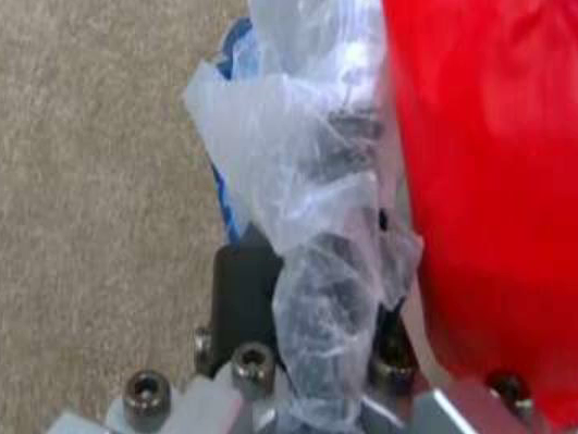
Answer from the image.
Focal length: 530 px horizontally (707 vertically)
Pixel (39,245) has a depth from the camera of 39.4 centimeters.
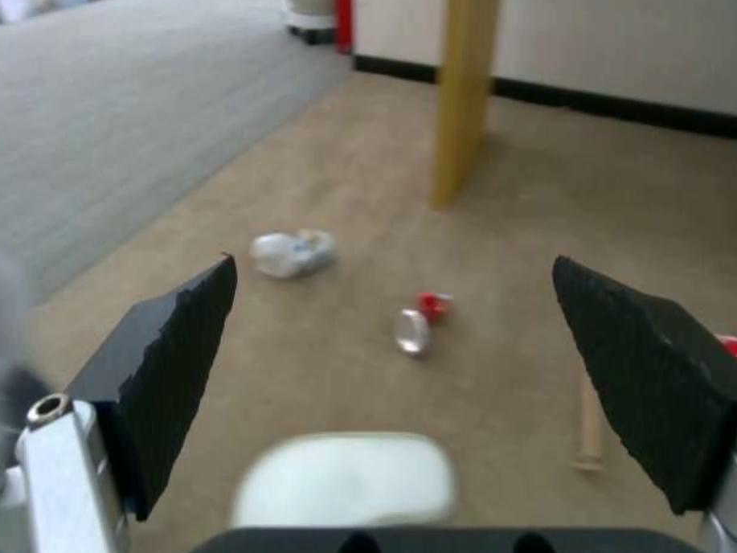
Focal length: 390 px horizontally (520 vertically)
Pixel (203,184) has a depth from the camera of 96.3 centimeters.
